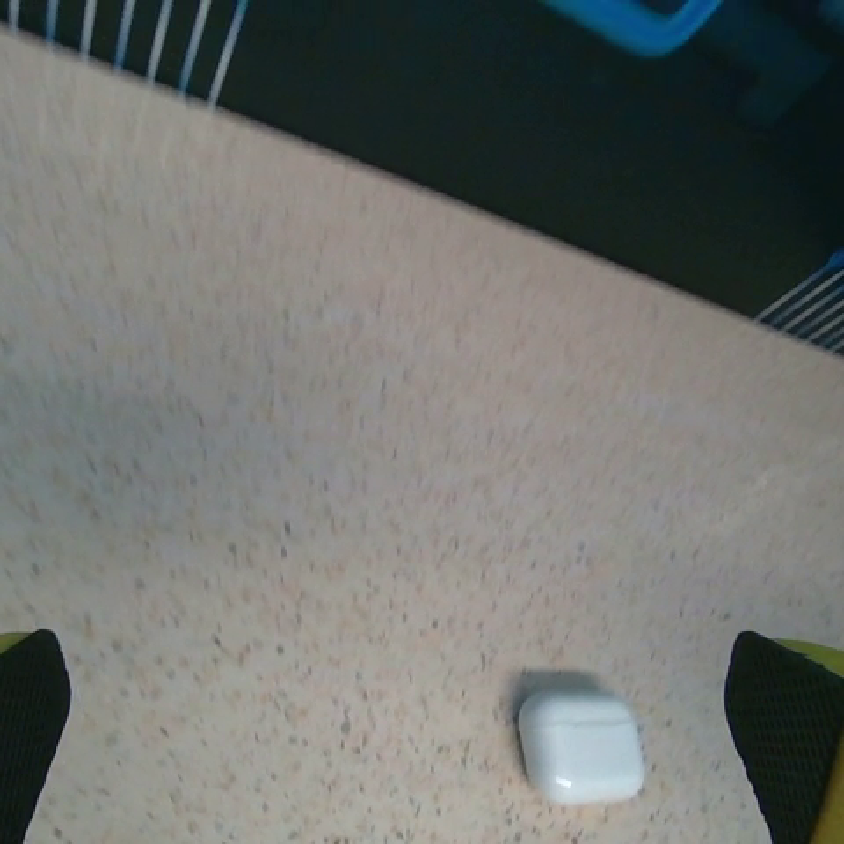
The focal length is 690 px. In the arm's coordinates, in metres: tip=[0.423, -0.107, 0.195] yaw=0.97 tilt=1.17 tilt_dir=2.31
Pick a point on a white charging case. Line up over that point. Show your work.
White charging case: at (581, 739)
Spot straight below the gripper: (138, 815)
Gap right in the picture: about 0.172 m
Gap up in the picture: about 0.038 m
Picture right, in the arm's axes = (cos(yaw), sin(yaw)) = (cos(0.97), sin(0.97)) = (0.565, 0.825)
Picture up, in the arm's axes = (-sin(yaw), cos(yaw)) = (-0.825, 0.565)
Move = gap right * picture right + gap up * picture up = 0.172 * (0.565, 0.825) + 0.038 * (-0.825, 0.565) = (0.066, 0.163) m
Goal = tip + move = (0.423, -0.107) + (0.066, 0.163) = (0.489, 0.056) m
Length of the move = sqrt(0.066^2 + 0.163^2) = 0.176 m
Lined up before moving (within 0.02 m)? 0.176 >= 0.02, so no
